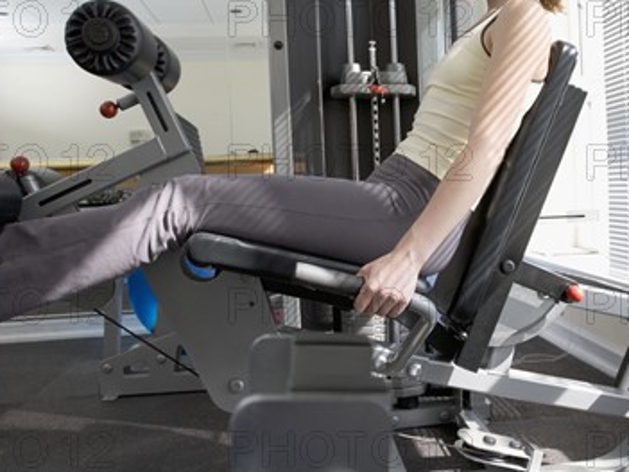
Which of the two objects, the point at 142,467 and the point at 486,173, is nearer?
the point at 486,173

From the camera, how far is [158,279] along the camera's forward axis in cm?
127

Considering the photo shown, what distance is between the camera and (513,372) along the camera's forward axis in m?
1.43

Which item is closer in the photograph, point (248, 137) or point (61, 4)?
point (248, 137)

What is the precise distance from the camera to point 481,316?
4.05ft

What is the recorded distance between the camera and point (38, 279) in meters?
1.16

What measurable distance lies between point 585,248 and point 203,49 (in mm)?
2565

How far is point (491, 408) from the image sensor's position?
2034mm

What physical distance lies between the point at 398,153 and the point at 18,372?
2.23 metres

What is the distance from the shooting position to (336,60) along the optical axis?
2.05 meters

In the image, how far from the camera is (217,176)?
1238mm

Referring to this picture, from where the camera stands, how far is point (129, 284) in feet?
7.34

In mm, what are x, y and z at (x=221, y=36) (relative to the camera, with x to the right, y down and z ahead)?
(-570, -1241, 4136)

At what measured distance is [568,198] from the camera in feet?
9.01

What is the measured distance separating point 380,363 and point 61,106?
2874 mm

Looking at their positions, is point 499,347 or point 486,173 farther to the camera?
point 499,347

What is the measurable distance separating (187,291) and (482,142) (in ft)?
2.03

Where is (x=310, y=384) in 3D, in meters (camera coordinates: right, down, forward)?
(0.00, 0.10, 0.43)

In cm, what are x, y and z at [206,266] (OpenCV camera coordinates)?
(-18, 5, 115)

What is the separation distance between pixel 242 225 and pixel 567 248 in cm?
210

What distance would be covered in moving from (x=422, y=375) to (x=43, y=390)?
182cm

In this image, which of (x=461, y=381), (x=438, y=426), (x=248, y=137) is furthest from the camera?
(x=248, y=137)

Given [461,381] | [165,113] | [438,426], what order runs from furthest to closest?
[438,426] > [165,113] > [461,381]
